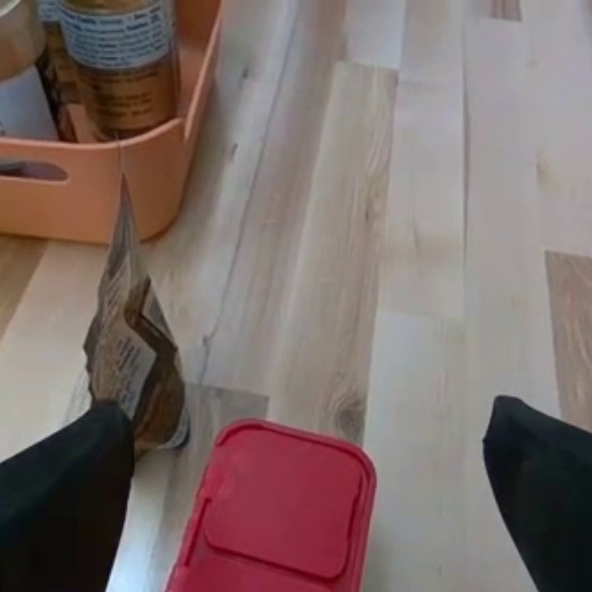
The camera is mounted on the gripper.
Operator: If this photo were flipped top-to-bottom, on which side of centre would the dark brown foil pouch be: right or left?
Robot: left
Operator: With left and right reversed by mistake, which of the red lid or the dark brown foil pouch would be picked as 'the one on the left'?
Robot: the red lid
